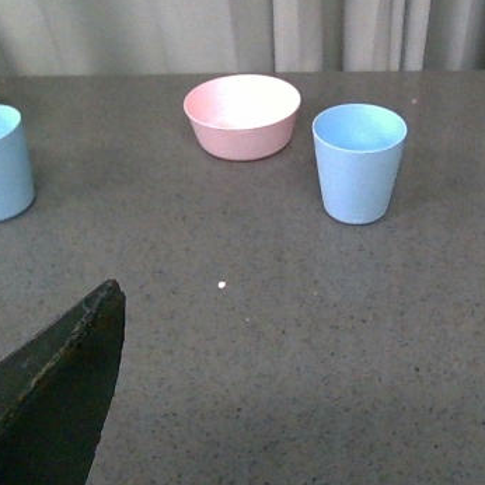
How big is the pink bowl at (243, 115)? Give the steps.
Actual span ≈ 11.4 cm
Edges: (188, 117), (295, 117)
Span in pixels = 295 - 188 = 107 px
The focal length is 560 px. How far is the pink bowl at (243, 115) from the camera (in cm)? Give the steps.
Depth = focal length * actual span / span in pixels = 560 * 11.4 / 107 = 59.7 cm
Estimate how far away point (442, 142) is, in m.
0.59
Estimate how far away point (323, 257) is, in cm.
44.4
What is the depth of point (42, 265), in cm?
43.8
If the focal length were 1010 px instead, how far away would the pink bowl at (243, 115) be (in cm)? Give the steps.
Depth = focal length * actual span / span in pixels = 1010 * 11.4 / 107 = 107.6 cm
